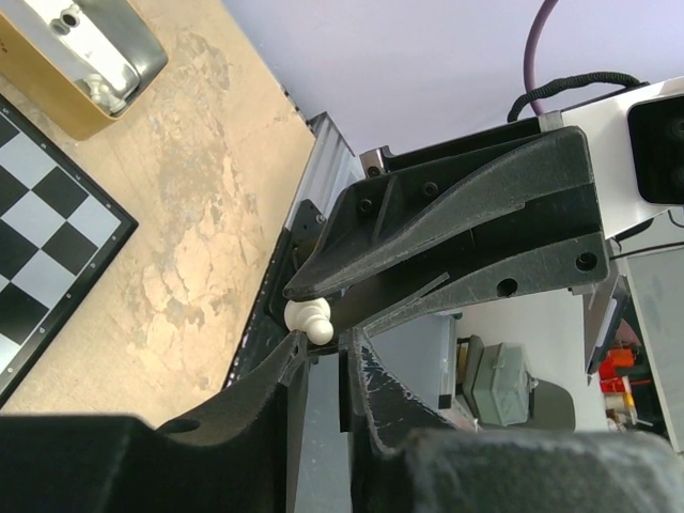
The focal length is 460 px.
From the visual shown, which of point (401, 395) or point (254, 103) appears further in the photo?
point (254, 103)

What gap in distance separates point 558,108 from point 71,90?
655 mm

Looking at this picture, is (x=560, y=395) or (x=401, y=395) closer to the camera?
(x=401, y=395)

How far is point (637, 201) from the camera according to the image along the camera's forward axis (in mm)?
188

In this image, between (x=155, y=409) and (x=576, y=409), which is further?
(x=576, y=409)

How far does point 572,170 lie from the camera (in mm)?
169

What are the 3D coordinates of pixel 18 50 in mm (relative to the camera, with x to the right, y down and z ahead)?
(-235, -149, 338)

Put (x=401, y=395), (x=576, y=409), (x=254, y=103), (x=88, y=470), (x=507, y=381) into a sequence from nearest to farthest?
(x=88, y=470) < (x=401, y=395) < (x=254, y=103) < (x=507, y=381) < (x=576, y=409)

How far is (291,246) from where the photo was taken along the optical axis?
60.9 cm

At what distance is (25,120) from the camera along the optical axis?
0.351 metres

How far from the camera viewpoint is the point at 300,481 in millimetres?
524

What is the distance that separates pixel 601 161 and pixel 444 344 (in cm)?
84.6

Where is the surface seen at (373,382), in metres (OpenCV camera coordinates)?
(0.007, 0.026, 0.096)

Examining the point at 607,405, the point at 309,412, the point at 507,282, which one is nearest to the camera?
the point at 507,282

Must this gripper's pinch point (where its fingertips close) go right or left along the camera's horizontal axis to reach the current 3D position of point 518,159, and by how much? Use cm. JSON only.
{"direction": "right", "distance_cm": 6.9}

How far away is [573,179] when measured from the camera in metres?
0.169

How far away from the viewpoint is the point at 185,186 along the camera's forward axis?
49.1 cm

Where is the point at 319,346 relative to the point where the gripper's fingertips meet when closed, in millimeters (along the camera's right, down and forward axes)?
(-4, 4, 5)

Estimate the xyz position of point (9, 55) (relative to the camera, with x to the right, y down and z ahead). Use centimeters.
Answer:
(-24.5, -14.8, 34.3)

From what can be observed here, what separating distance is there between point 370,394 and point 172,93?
50.2 centimetres

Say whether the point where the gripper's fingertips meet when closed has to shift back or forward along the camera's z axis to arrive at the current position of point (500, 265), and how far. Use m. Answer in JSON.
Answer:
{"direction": "forward", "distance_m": 0.027}

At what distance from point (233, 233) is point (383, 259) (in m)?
0.408

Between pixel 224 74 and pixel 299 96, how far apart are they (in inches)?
7.73

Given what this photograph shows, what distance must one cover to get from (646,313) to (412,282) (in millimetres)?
3034

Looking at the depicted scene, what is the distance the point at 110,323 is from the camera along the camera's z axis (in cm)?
38.7

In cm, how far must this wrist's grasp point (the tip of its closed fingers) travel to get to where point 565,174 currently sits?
10.7

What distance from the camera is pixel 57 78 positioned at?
35.1cm
